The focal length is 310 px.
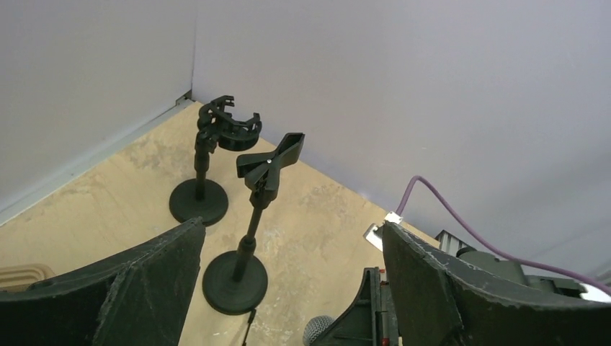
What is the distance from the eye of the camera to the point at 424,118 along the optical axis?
60.8 centimetres

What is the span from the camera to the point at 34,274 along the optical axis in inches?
12.07

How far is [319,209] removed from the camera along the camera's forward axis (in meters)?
0.69

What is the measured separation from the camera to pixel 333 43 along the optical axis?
0.59m

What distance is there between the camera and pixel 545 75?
1.601 feet

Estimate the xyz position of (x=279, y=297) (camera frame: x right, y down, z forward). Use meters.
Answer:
(-0.055, 0.213, 0.541)

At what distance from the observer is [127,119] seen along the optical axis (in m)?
0.66

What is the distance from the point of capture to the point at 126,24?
0.53 metres

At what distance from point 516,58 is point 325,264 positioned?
1.594ft

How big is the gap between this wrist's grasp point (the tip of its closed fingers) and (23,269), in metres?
0.33

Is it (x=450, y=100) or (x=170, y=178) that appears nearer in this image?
(x=450, y=100)

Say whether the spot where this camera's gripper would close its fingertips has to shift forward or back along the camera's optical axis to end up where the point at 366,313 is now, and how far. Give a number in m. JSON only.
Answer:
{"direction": "forward", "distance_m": 0.201}

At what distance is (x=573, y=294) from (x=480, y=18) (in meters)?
0.40

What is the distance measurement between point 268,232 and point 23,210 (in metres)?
0.41

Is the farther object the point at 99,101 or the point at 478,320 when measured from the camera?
the point at 99,101

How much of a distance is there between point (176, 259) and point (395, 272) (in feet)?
0.28

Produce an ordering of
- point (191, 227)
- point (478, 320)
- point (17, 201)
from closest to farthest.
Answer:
1. point (478, 320)
2. point (191, 227)
3. point (17, 201)

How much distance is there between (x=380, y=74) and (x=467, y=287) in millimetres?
574

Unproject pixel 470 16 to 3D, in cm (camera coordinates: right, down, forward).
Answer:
(25.1, -24.9, 48.1)

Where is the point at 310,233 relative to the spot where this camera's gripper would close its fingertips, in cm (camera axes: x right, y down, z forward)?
(0.9, 9.5, 49.6)

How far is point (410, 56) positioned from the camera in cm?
55.2

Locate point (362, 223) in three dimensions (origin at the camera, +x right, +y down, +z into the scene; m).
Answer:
(0.117, 0.107, 0.704)

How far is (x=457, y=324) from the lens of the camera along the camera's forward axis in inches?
2.93

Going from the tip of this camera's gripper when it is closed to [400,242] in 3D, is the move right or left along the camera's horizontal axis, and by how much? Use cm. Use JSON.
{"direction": "right", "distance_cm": 4.2}

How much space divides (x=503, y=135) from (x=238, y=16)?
57.4cm

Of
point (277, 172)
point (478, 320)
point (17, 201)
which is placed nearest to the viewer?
point (478, 320)

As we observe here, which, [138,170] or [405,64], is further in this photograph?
[138,170]
